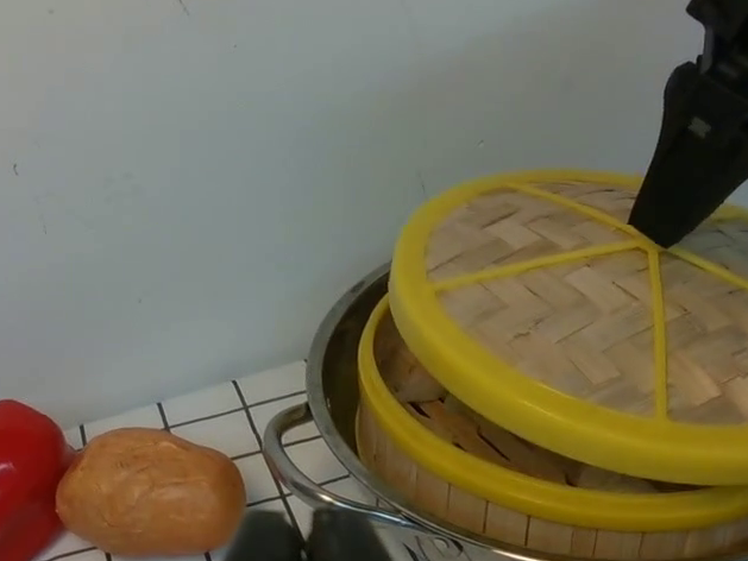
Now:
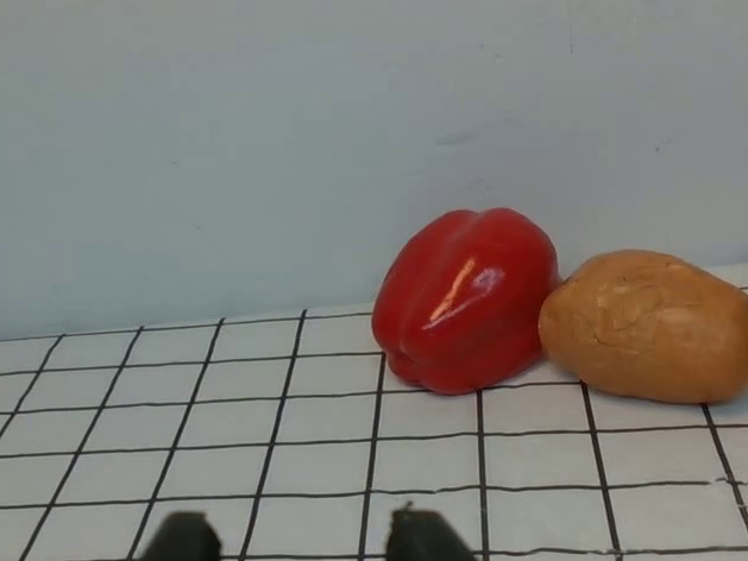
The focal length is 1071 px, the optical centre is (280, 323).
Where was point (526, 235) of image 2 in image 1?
[33, 425]
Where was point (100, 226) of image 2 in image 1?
out of view
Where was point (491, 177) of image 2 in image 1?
out of view
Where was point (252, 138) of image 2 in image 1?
out of view
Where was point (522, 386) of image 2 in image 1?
out of view
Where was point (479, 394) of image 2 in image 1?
out of view
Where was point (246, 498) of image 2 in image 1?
out of view
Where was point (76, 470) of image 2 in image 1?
out of view
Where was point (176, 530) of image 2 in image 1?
on the gripper
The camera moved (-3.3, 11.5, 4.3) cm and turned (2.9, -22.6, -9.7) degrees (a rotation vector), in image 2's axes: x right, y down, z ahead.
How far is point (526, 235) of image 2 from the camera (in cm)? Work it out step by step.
Same point in image 1: (33, 425)
Lens distortion: small
Corrected for the turn = (33, 425) rotated by (-2.9, 22.6, 9.7) degrees = (441, 472)
Disparity in y = 472 − 235 = 237 px
Pixels from centre = 472 − 323 = 149 px
Depth = (focal length × move down − pixels from centre × move ahead) ÷ disparity = (1071 × 11.5 − 149 × 4.3) ÷ 237 = (12316.5 − 640.7) ÷ 237 = 11675.8 ÷ 237 = 49.3 cm
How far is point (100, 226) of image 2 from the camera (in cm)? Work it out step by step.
Same point in image 1: out of view, so can't triangulate
Depth ≈ 59.8 cm
